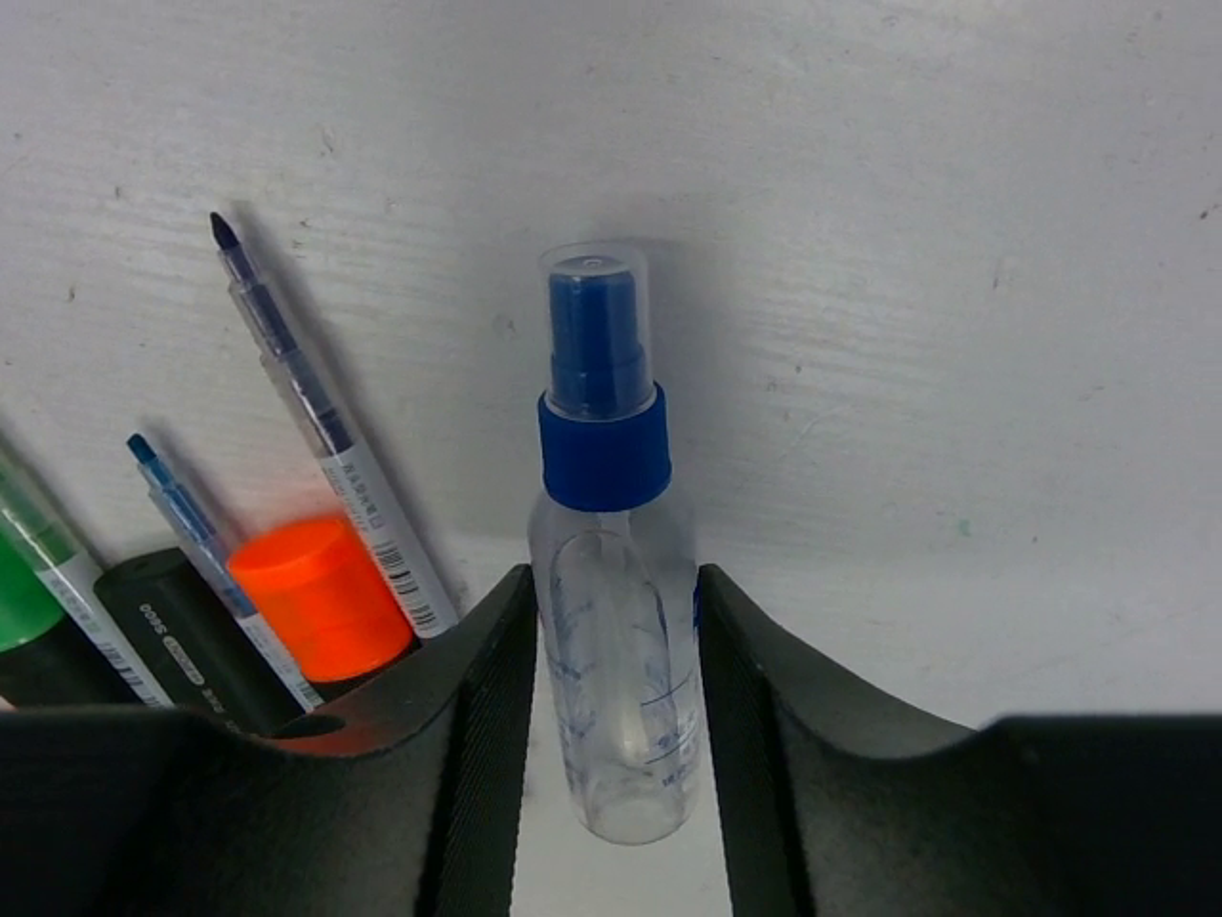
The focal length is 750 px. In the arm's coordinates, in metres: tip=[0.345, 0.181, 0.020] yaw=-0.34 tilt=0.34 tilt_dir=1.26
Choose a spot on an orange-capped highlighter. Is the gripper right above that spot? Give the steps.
Orange-capped highlighter: pixel (308, 574)
Going straight down, the gripper lands at: (619, 560)
Offset right in the picture ≈ -0.062 m
Offset up in the picture ≈ -0.002 m
Picture right, in the arm's axes = (cos(yaw), sin(yaw)) = (cos(-0.34), sin(-0.34)) = (0.943, -0.333)
Picture up, in the arm's axes = (-sin(yaw), cos(yaw)) = (0.333, 0.943)
Move = offset right × picture right + offset up × picture up = -0.062 × (0.943, -0.333) + (-0.002) × (0.333, 0.943) = (-0.059, 0.019) m
New position = tip + move = (0.345, 0.181) + (-0.059, 0.019) = (0.286, 0.200) m
Distance to move = √((-0.059)² + 0.019²) = 0.062 m
Lined up (within 0.02 m)? 0.062 ≥ 0.02, so no
